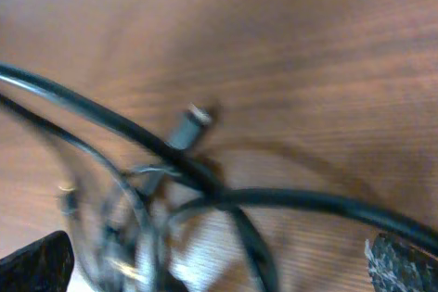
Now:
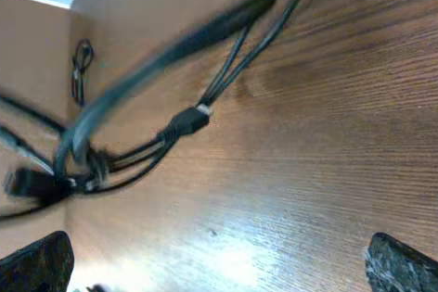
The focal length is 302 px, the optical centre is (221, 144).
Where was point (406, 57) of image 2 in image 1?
[326, 121]
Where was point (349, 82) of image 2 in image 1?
[265, 138]
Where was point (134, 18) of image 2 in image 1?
[33, 20]
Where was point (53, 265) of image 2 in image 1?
on the gripper
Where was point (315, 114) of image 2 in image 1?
[228, 170]
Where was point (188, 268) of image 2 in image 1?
out of view
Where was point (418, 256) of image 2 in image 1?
on the gripper
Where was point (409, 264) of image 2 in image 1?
on the gripper
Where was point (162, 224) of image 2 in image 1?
hidden
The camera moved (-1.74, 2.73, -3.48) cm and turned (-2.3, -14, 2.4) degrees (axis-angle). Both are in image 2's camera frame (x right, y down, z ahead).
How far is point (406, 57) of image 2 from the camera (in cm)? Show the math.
Same point in image 1: (326, 121)
Lens distortion: small
With the camera's turn undone = (326, 121) rotated by (2.3, 14, -2.4) degrees = (418, 98)
Disparity in y = 98 − 57 = 41 px
Pixels from centre = 98 − 144 = -46 px
Depth = (focal length × move down − pixels from centre × move ahead) ÷ disparity = (302 × 2.73 − (-46) × (-3.48)) ÷ 41 = (824.46 − 160.08) ÷ 41 = 664.38 ÷ 41 = 16.2 cm
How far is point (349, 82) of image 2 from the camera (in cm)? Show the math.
Same point in image 1: (265, 138)
Lens distortion: small
With the camera's turn undone = (265, 138) rotated by (2.3, 14, -2.4) degrees = (344, 121)
Disparity in y = 121 − 82 = 39 px
Pixels from centre = 121 − 144 = -23 px
Depth = (focal length × move down − pixels from centre × move ahead) ÷ disparity = (302 × 2.73 − (-23) × (-3.48)) ÷ 39 = (824.46 − 80.04) ÷ 39 = 744.42 ÷ 39 = 19.1 cm
